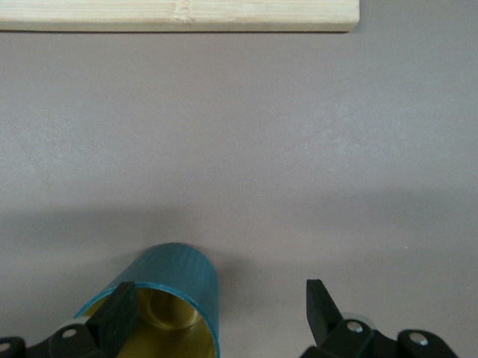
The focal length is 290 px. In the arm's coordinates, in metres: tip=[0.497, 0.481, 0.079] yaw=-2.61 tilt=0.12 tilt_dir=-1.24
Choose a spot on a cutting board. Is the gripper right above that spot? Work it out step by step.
Cutting board: pixel (24, 15)
Spot straight below the gripper: (224, 251)
Offset right in the image ≈ -0.145 m
Offset up in the image ≈ 0.184 m
Image right, in the arm's axes = (cos(yaw), sin(yaw)) = (cos(-2.61), sin(-2.61)) = (-0.862, -0.507)
Image up, in the arm's axes = (-sin(yaw), cos(yaw)) = (0.507, -0.862)
Move = offset right × image right + offset up × image up = -0.145 × (-0.862, -0.507) + 0.184 × (0.507, -0.862) = (0.218, -0.085) m
Target = tip + move = (0.497, 0.481) + (0.218, -0.085) = (0.715, 0.396) m
Length of the move = √(0.218² + (-0.085)²) = 0.234 m
Lined up (within 0.02 m)? 0.234 ≥ 0.02, so no
